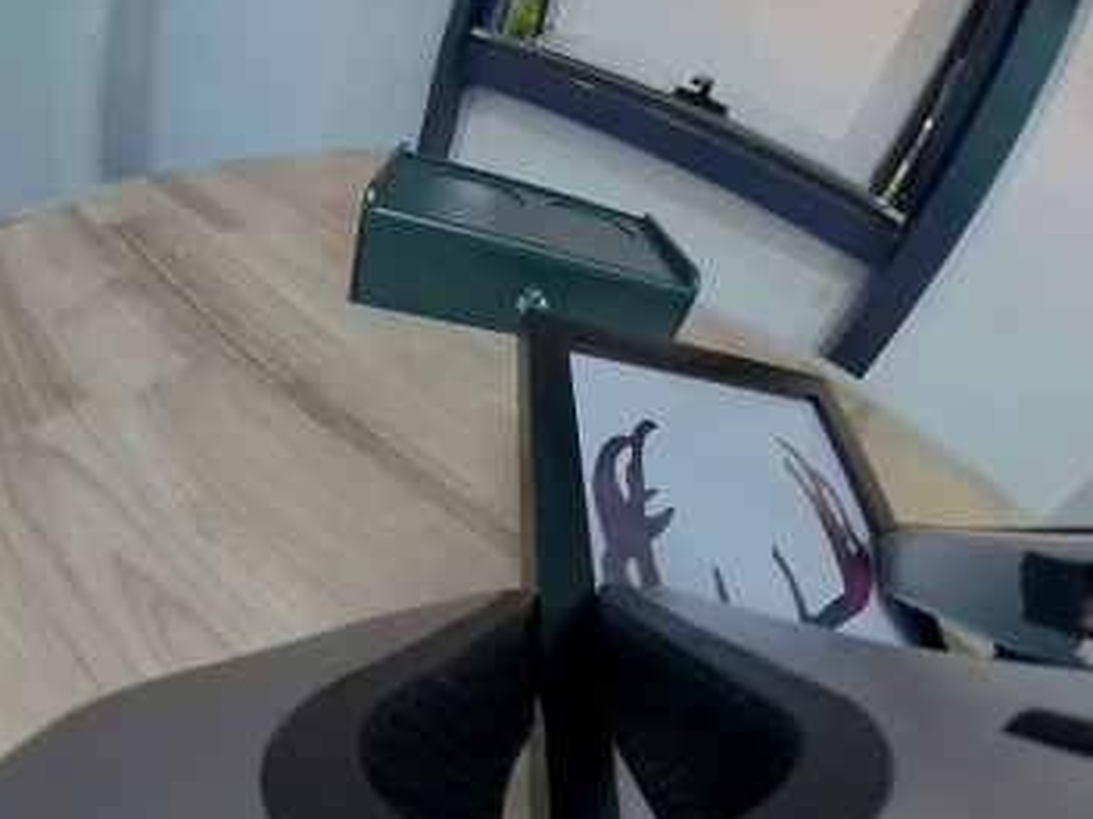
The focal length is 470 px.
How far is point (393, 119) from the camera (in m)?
0.784
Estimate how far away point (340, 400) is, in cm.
23.4
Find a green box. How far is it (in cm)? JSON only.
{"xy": [527, 253], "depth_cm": 30.1}
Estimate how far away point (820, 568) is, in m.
0.137
